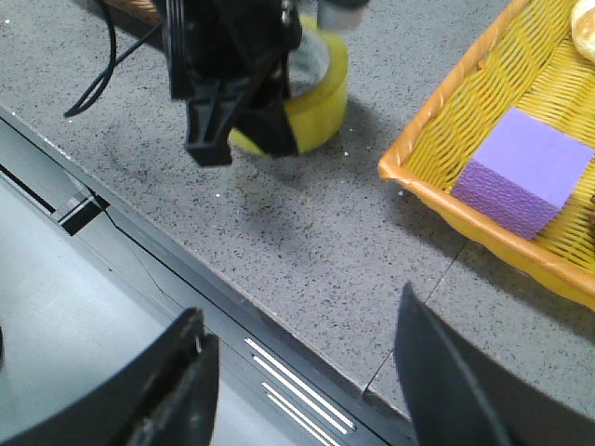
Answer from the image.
If you sort the purple sponge block at pixel (519,180) and the yellow tape roll at pixel (314,111) by negative x ascending, which is at index 0, the yellow tape roll at pixel (314,111) or the purple sponge block at pixel (519,180)?
A: the yellow tape roll
B: the purple sponge block
=> B
Tallying items from right to left across the image, does the purple sponge block at pixel (519,180) get tallied before the yellow tape roll at pixel (314,111)?
A: no
B: yes
=> B
